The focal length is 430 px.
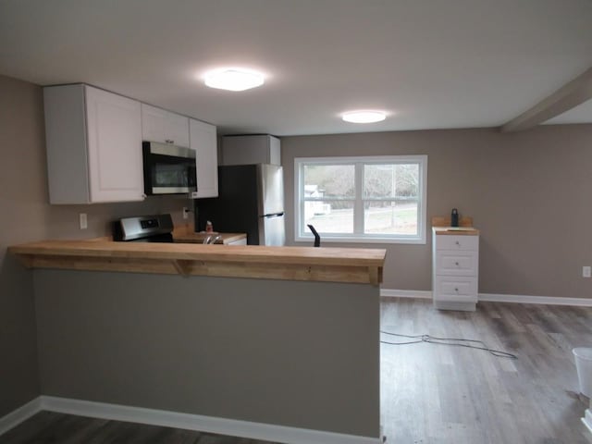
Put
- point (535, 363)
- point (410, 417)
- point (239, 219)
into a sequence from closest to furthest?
point (410, 417) < point (535, 363) < point (239, 219)

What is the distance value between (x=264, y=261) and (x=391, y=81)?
4.94 ft

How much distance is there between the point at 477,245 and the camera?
480 centimetres

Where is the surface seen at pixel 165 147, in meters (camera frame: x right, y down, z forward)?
(-1.08, -0.62, 3.53)

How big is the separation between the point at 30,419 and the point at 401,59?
3068 millimetres

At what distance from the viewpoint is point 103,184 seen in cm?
287

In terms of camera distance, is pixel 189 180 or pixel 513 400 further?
pixel 189 180

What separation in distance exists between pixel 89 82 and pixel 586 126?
5151mm

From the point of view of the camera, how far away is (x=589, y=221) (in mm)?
4973

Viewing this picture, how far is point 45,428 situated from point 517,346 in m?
3.66

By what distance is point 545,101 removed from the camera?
3396 mm

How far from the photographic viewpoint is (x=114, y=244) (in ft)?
8.45

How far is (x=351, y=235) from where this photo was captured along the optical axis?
5672 mm

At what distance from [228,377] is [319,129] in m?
3.41

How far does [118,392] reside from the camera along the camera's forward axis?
2623 mm

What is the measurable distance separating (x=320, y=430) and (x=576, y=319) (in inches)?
141

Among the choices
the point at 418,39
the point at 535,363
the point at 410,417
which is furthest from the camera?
the point at 535,363

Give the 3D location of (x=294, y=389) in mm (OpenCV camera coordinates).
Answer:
(-8, 918, 2328)

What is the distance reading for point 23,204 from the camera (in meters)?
2.62

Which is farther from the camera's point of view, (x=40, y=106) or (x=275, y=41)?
(x=40, y=106)

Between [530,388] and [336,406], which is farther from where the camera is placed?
[530,388]

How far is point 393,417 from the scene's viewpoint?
8.68 feet

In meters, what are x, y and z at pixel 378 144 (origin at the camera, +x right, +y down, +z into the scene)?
(1.06, -0.99, 5.44)
